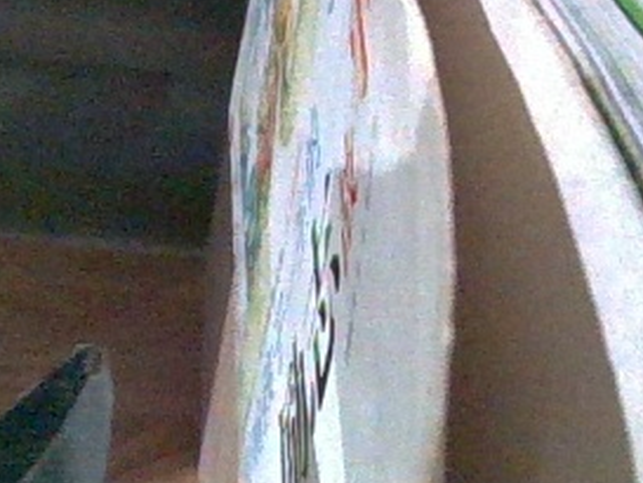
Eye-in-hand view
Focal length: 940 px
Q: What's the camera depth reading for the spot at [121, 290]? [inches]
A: About 19 in
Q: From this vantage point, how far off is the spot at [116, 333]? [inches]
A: About 18 in
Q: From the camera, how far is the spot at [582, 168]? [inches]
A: About 3 in
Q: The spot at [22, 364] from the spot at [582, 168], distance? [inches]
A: About 15 in
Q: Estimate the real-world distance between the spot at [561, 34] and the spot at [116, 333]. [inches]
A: About 15 in
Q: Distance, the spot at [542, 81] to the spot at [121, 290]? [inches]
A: About 16 in
